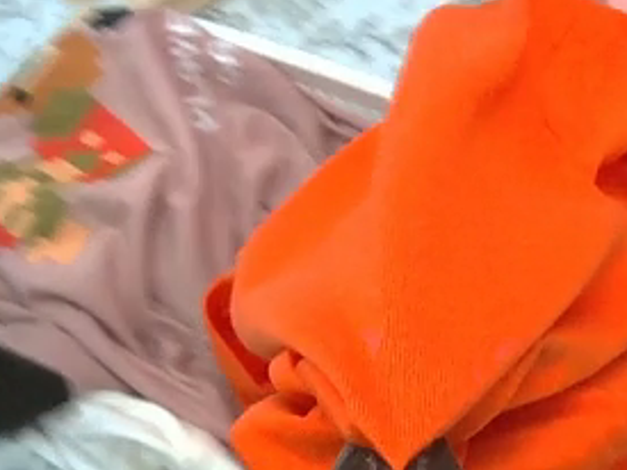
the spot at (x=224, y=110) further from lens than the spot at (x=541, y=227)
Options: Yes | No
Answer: Yes
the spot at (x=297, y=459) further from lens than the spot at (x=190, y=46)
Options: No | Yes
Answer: No
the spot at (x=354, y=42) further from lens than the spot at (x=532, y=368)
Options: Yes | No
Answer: Yes
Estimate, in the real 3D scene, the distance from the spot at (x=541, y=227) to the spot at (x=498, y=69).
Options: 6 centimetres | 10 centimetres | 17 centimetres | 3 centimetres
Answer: 3 centimetres
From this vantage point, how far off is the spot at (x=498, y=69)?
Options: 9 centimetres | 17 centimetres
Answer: 17 centimetres
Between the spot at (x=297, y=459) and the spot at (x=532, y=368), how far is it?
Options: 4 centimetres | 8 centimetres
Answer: 4 centimetres
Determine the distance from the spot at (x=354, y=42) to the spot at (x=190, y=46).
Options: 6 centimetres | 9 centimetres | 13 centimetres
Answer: 13 centimetres
